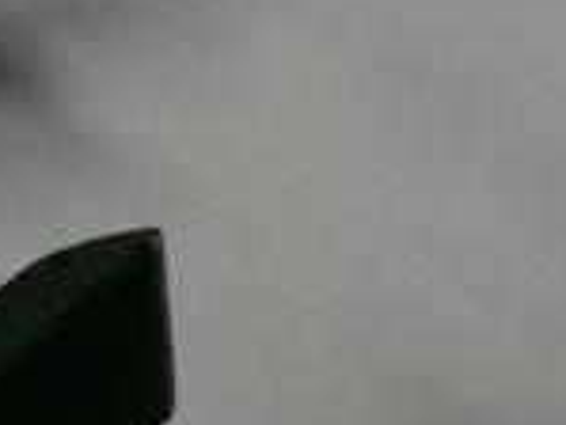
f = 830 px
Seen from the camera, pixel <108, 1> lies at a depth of 38.4 centimeters.
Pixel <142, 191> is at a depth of 28.5 centimeters.
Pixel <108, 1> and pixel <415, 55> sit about 16.8 centimeters from each other.
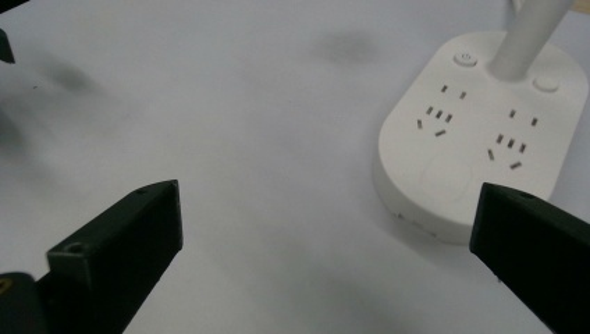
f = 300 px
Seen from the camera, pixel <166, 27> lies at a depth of 34.0 centimeters.
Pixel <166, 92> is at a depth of 28.0 centimeters.
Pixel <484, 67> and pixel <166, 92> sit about 26.3 centimeters from each other.
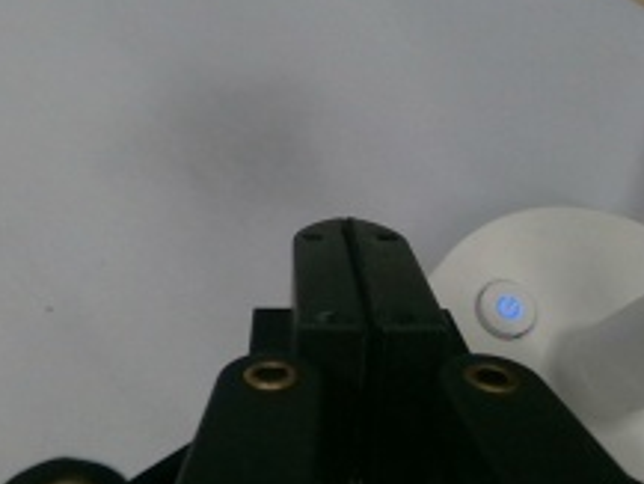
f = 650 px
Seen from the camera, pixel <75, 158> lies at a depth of 22.2 centimeters.
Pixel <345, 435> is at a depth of 7.7 centimeters.
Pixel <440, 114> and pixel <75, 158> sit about 13.3 centimeters from each other.
